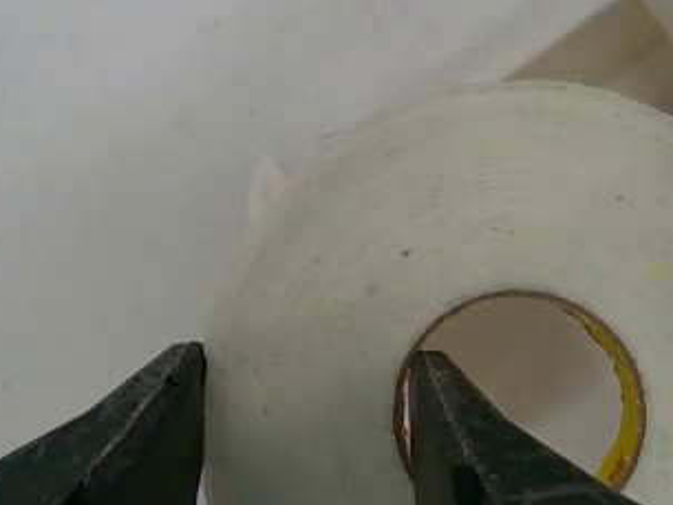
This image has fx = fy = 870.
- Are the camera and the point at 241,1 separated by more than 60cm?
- no
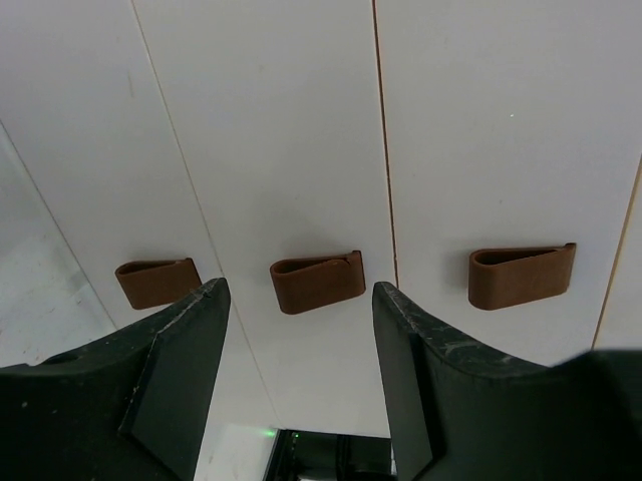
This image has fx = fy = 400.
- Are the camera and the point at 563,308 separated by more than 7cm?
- yes
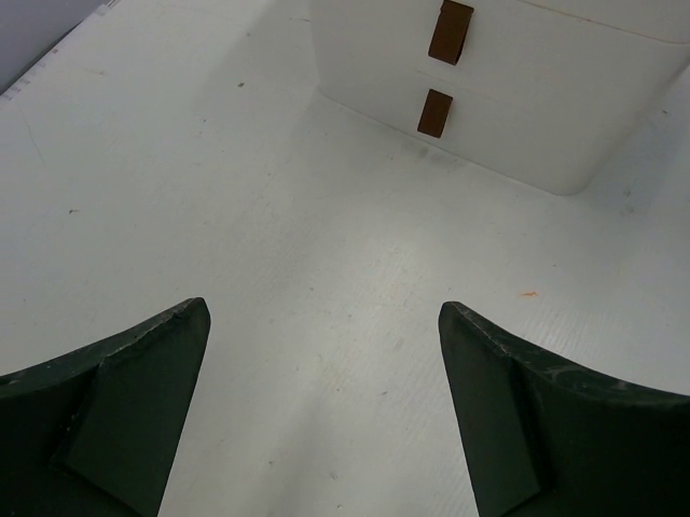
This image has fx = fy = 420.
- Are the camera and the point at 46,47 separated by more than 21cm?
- yes
